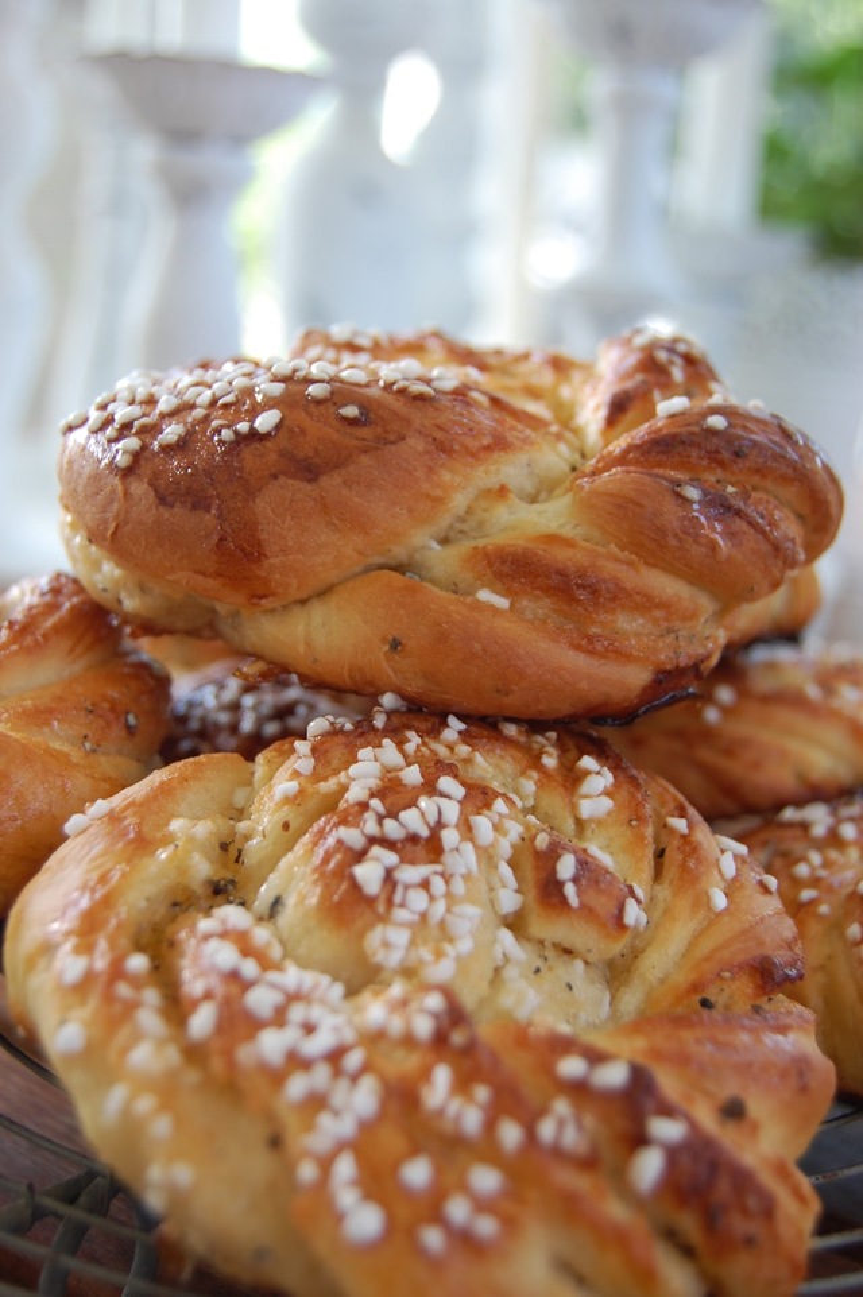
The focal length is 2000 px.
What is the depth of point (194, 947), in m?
0.24
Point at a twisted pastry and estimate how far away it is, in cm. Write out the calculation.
Pixel: (448, 519)
Endpoints: (65, 498), (831, 535)
Size in the image = sqrt((831 - 65)^2 + (535 - 498)^2) = 767 px
Physical size ≈ 10.5 cm
Distance = focal length * physical size / size in the image = 2000 * 10.5 / 767 = 27.4 cm
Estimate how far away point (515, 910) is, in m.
0.25
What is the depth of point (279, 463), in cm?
27.0
